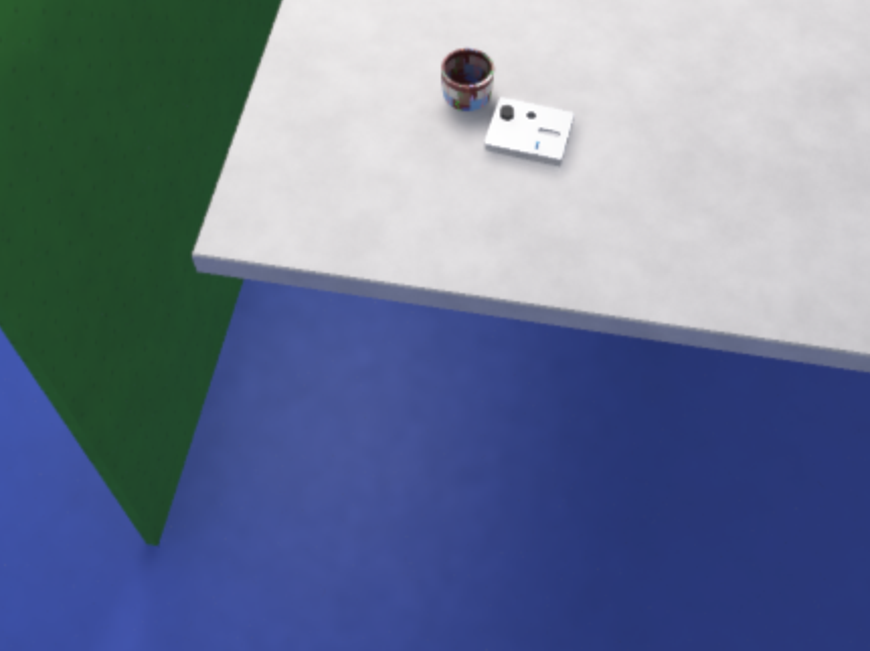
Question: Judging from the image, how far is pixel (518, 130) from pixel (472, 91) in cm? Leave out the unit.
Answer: 5.8

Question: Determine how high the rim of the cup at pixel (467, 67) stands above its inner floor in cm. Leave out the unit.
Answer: 3.3

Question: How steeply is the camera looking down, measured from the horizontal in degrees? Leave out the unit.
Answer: 60

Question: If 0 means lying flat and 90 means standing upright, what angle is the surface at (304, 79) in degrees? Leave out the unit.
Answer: 0

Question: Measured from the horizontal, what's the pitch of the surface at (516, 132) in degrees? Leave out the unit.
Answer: 0

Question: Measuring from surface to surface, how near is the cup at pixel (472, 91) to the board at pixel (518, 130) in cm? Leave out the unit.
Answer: 1.0

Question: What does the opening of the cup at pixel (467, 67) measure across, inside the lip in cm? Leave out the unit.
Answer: 4.7

